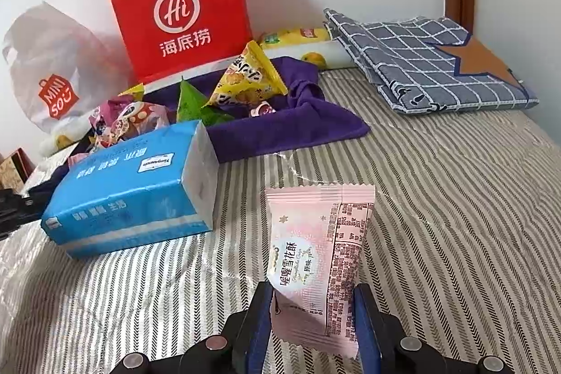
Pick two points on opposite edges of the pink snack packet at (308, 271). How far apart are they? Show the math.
Actual size: about 3.7 cm
Endpoints: (267, 271), (356, 271)
Size in the image = 356 - 267 = 89 px
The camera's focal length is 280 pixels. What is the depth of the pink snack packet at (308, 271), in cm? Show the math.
Depth = focal length * actual size / size in the image = 280 * 3.7 / 89 = 11.6 cm
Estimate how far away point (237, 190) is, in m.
0.227
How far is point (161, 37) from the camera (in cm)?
34.9
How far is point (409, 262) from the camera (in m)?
0.166
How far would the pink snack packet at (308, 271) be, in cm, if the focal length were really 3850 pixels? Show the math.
Depth = focal length * actual size / size in the image = 3850 * 3.7 / 89 = 160.1 cm
